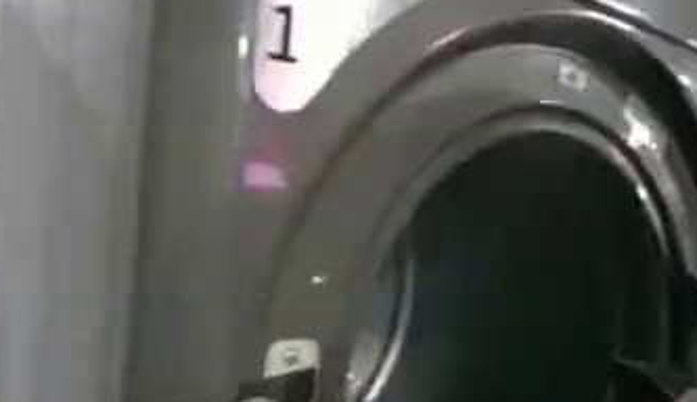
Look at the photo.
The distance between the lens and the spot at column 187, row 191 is 39.1 cm.
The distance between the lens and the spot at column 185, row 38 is 39.7 cm.
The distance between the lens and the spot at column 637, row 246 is 63.3 cm.
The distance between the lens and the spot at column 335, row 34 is 43.0 cm.
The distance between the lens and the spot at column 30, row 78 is 71.1 cm.
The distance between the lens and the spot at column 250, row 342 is 40.0 cm.
